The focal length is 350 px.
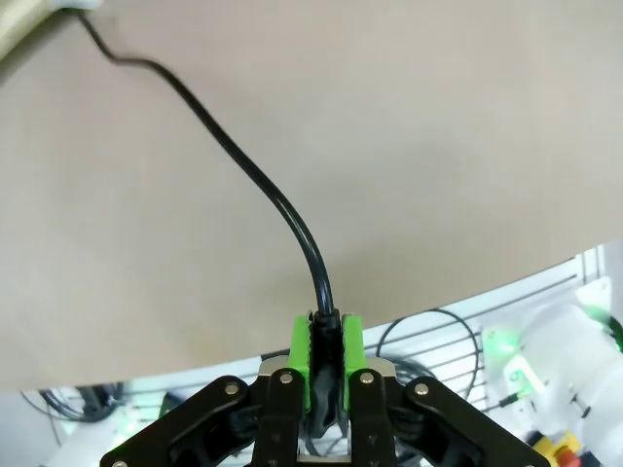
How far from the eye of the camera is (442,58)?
0.253 meters

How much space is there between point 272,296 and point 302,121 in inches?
5.92

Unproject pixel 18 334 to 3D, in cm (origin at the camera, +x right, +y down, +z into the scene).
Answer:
(-40.6, 12.9, 35.1)

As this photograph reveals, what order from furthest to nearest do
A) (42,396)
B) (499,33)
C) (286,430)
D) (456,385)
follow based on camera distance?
(42,396), (456,385), (499,33), (286,430)

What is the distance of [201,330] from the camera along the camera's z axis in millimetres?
316

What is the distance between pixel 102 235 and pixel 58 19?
0.259 m

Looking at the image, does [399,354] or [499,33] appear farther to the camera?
[399,354]

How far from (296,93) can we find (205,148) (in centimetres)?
8.8

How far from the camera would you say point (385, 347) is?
1.536 ft

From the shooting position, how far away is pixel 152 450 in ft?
0.231

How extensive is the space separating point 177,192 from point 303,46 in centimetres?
16.4

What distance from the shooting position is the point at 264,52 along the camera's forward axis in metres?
0.263

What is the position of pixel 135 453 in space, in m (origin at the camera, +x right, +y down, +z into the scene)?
(-0.044, 0.053, 0.069)

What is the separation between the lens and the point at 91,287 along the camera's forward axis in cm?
32.0

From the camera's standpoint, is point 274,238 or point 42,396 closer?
point 274,238

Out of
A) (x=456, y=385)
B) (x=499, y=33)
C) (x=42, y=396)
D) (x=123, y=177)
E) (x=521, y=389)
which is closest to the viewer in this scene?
(x=499, y=33)

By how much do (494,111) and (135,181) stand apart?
32.3 centimetres

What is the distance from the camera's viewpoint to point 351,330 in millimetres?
130

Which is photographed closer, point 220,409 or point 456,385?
point 220,409

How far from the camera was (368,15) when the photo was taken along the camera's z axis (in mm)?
250

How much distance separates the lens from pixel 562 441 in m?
0.415

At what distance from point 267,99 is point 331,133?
0.060 meters

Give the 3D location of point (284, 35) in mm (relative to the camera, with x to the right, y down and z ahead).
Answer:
(-23, -171, 258)
